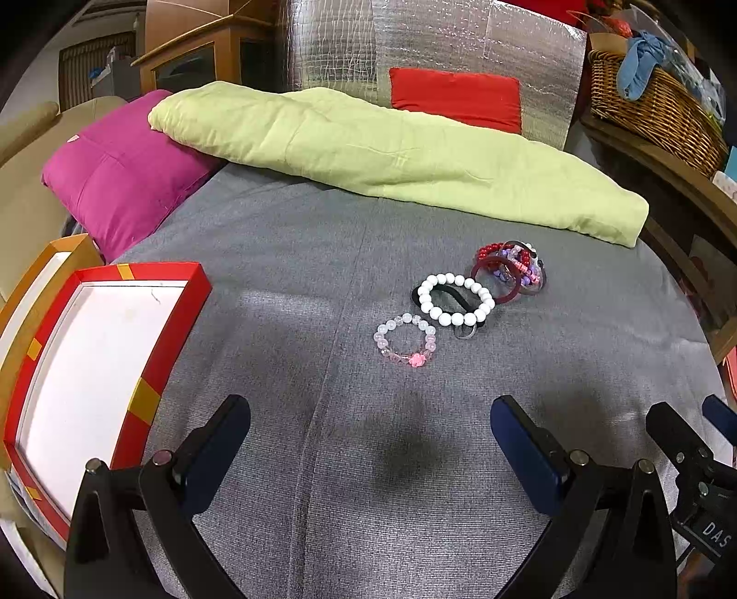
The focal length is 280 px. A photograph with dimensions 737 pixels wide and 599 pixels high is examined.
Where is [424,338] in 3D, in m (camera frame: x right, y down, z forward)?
(0.043, 0.017, 0.213)

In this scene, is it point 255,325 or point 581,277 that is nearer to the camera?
point 255,325

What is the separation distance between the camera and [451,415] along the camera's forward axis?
16.9 centimetres

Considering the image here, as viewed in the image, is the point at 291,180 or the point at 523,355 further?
the point at 291,180

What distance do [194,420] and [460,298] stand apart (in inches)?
8.64

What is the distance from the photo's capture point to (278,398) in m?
0.174

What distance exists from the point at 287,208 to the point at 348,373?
0.255 meters

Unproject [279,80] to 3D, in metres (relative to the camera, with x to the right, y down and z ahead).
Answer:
(-0.307, -0.814, 0.689)

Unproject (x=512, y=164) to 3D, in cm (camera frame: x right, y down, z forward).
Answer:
(23.2, -24.3, 36.3)

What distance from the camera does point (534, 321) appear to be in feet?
0.739

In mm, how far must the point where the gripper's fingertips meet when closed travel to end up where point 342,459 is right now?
54

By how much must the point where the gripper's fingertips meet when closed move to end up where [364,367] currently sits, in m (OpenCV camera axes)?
(-0.003, 0.001, 0.065)

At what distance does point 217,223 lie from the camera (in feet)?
1.049

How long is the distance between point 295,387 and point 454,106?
859 millimetres

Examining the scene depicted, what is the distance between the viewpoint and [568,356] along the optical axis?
0.199m

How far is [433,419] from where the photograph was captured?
16.7cm

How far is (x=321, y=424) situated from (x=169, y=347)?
128mm

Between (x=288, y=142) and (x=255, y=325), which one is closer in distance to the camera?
(x=255, y=325)

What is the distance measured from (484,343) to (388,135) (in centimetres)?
29.9

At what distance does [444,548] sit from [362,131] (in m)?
0.436

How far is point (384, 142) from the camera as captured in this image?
1.068 feet

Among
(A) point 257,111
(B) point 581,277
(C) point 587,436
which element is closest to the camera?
(C) point 587,436

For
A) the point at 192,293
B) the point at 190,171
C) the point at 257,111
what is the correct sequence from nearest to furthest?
the point at 192,293 < the point at 257,111 < the point at 190,171

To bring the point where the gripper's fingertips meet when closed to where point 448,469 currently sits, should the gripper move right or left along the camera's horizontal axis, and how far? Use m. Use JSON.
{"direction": "right", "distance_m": 0.048}

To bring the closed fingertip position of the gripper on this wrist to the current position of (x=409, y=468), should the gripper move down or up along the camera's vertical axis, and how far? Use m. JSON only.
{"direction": "down", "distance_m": 0.053}

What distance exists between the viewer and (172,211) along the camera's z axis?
34.8 cm

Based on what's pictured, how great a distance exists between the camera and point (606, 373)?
185 millimetres
